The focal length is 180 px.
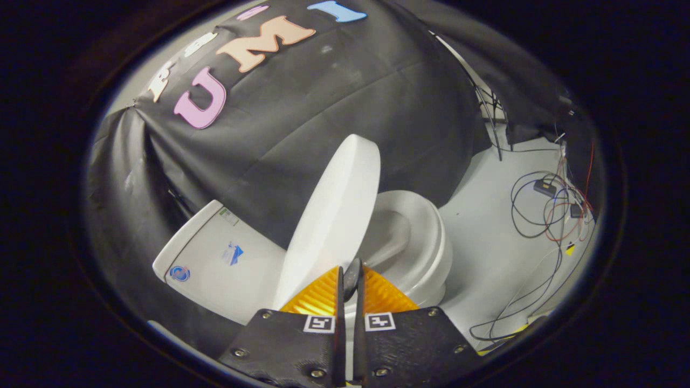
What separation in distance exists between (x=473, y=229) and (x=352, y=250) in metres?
0.70

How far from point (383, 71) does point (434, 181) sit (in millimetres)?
582

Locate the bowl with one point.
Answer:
(394, 237)

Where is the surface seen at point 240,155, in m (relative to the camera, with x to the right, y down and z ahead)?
(-0.466, -0.223, 0.628)

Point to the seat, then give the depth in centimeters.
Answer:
[418,231], 28.6 centimeters

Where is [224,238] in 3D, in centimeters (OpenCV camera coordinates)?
(-33.4, 11.6, 37.7)

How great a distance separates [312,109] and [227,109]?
0.39m

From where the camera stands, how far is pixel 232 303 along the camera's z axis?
0.26m

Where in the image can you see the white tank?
(215, 258)

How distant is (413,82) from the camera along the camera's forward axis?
483 millimetres

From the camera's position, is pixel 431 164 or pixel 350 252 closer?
pixel 350 252

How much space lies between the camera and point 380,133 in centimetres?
60.7

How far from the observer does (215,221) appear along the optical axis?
1.276 feet

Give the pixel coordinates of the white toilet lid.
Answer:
(334, 215)

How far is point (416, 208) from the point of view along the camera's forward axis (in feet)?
1.04

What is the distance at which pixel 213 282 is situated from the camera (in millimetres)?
260

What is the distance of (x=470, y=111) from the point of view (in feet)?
1.96

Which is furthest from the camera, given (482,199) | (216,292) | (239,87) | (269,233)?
(269,233)

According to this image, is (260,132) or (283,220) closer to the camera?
(260,132)

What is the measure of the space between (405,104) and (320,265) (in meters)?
0.66

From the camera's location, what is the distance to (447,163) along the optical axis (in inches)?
27.46
